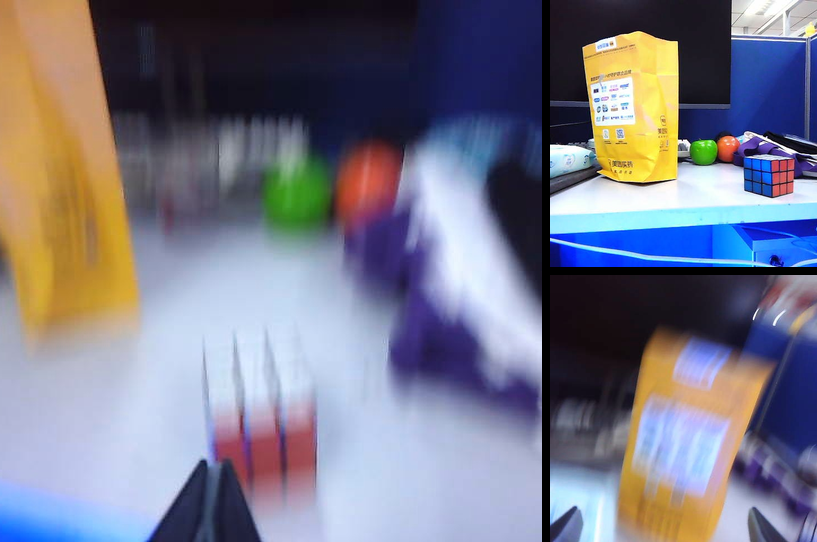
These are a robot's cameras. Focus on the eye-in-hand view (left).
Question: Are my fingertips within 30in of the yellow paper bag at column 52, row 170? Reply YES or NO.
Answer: YES

